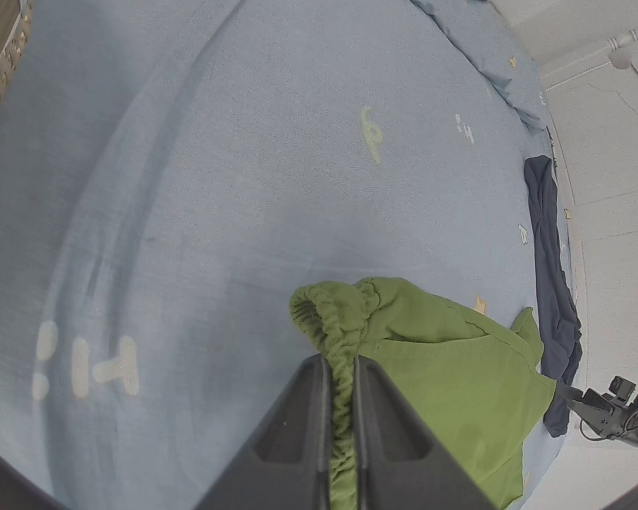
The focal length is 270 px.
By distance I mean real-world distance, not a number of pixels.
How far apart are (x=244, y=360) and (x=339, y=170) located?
13.3 centimetres

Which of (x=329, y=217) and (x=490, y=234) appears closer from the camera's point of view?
(x=329, y=217)

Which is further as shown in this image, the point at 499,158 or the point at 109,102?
the point at 499,158

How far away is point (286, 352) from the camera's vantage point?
14.7 cm

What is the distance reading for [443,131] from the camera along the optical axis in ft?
0.904

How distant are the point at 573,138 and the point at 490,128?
0.748 m

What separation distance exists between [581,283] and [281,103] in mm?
1019

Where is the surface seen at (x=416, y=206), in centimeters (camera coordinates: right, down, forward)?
(8.5, -4.2, 22.5)

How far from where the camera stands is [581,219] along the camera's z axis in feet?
2.188

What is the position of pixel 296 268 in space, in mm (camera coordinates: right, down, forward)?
(-13, 8, 156)

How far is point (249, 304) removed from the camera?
139 mm

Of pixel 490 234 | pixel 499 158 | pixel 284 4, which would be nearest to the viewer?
pixel 284 4

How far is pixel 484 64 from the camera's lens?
405 millimetres

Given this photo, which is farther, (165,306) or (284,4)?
(284,4)

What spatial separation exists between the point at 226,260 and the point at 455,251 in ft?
0.724

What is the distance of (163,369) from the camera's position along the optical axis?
112 mm

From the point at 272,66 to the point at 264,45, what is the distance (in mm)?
19

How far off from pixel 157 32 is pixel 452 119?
330 millimetres

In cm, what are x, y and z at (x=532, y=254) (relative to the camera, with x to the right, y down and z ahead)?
(39.7, 1.0, 42.2)

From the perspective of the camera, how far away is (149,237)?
11.4 cm

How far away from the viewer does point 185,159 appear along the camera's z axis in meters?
0.125

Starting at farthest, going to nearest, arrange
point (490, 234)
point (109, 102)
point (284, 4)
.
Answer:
point (490, 234)
point (284, 4)
point (109, 102)

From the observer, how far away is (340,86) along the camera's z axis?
0.191 metres
